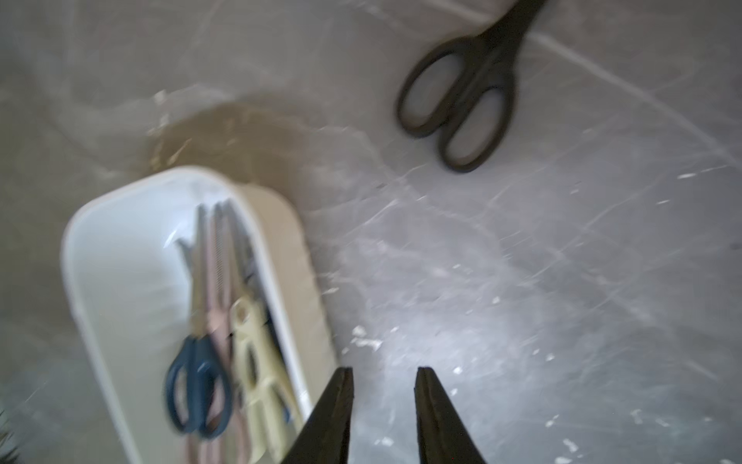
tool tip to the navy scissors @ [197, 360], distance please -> 18 cm
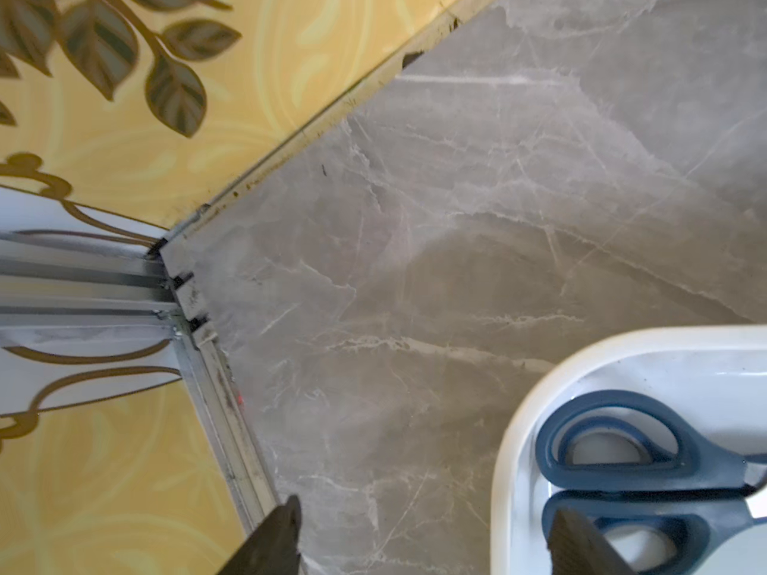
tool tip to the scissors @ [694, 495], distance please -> 11 cm
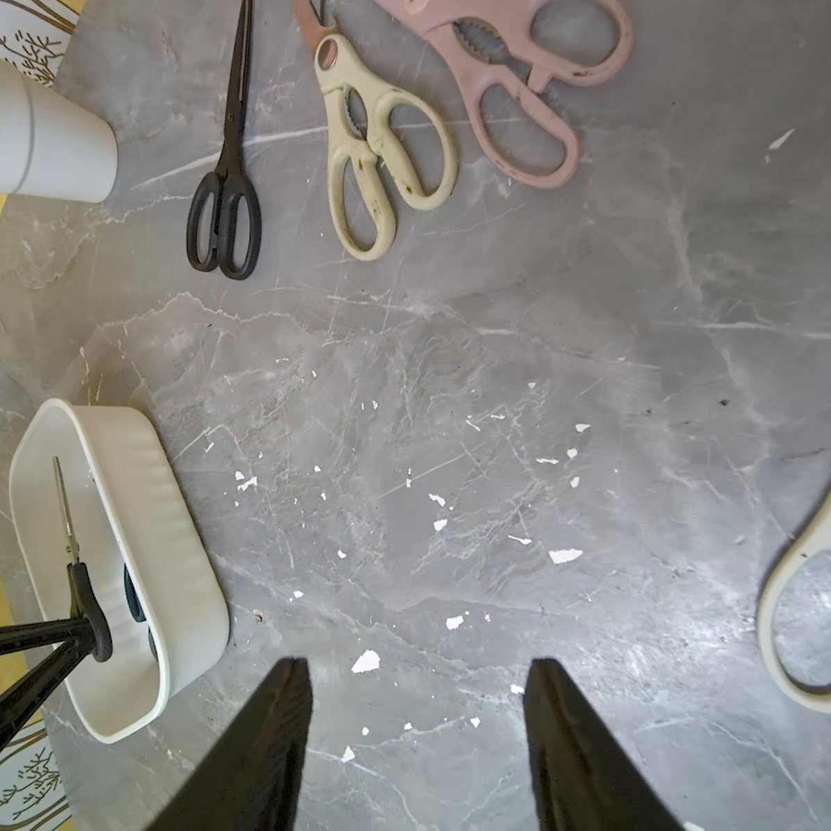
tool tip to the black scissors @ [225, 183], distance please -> 34 cm
